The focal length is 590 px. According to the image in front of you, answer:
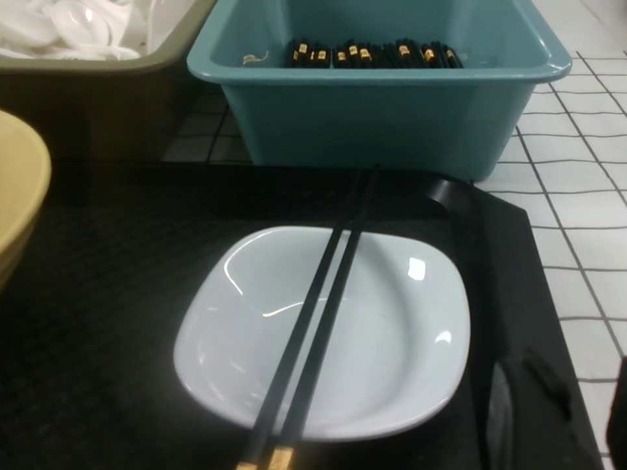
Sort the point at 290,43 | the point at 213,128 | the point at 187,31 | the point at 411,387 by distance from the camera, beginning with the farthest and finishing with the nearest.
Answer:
the point at 290,43
the point at 213,128
the point at 187,31
the point at 411,387

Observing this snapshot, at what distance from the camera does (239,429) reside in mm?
263

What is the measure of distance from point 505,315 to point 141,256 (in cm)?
21.2

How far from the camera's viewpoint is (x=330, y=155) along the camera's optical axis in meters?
0.40

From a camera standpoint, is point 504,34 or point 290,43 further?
point 290,43

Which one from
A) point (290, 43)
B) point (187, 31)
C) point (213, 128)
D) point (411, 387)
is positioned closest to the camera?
point (411, 387)

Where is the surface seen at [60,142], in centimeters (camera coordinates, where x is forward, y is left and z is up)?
(41.5, 16.9, 6.2)

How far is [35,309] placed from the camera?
0.33 m

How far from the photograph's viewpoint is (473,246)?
1.084 ft

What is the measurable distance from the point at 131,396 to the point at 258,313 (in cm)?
6.9

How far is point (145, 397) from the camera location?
0.28 metres

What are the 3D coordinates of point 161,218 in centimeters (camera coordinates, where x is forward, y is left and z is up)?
(38.6, 9.6, 1.1)

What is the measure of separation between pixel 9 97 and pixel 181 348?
0.23 meters

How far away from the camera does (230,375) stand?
0.862 ft

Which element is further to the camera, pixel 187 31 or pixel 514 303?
pixel 187 31

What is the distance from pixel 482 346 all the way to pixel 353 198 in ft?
0.50

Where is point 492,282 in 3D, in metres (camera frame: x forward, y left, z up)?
(0.289, -0.089, -0.024)

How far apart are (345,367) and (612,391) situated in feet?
0.42

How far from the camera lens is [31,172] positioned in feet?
0.94

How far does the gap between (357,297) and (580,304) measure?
0.414 feet

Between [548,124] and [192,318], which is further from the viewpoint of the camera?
[548,124]

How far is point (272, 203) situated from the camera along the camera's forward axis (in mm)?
394

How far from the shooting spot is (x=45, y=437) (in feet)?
0.87
